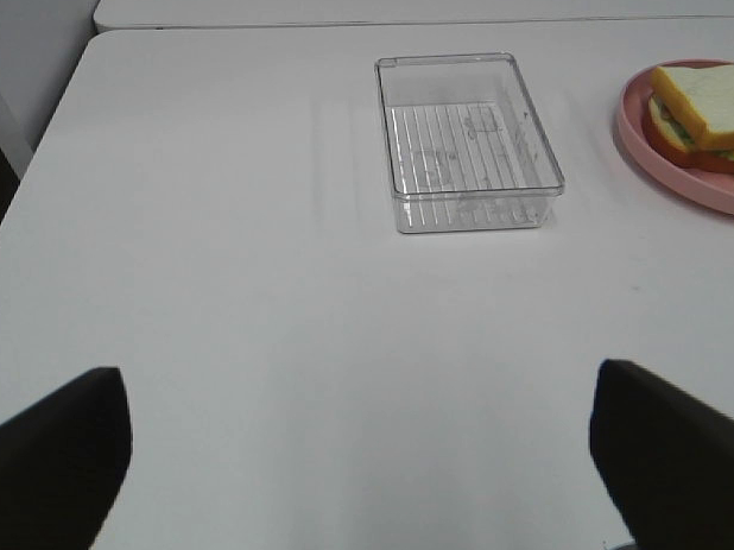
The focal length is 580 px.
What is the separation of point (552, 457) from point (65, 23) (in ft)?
2.11

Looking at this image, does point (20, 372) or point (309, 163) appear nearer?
point (20, 372)

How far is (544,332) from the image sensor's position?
1.392 ft

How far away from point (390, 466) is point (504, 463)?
0.07 metres

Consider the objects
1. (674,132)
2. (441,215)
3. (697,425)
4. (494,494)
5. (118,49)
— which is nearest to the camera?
(697,425)

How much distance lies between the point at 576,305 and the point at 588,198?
0.391 ft

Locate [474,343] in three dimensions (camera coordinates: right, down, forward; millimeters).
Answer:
(76, 48, 417)

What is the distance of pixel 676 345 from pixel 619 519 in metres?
0.14

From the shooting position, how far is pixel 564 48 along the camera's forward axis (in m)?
0.66

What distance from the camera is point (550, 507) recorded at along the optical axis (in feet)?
1.15

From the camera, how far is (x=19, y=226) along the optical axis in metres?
0.48

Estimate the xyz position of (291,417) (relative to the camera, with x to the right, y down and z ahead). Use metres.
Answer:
(-0.048, 0.091, 0.380)

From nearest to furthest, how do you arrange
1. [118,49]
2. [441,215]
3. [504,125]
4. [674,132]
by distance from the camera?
[441,215] → [674,132] → [504,125] → [118,49]

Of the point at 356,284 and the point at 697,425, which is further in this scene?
the point at 356,284

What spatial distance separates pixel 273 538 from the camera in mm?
336

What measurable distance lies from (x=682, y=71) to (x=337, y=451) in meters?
0.45

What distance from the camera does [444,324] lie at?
0.43 m

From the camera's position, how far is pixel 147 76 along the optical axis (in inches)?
24.25

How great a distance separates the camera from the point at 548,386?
1.303 feet

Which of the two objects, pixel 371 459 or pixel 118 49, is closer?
pixel 371 459

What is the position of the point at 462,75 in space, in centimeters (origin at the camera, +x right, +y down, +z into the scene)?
(9.4, -19.5, 56.9)

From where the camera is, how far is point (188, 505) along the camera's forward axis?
0.35 m

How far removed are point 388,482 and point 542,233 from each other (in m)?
0.24
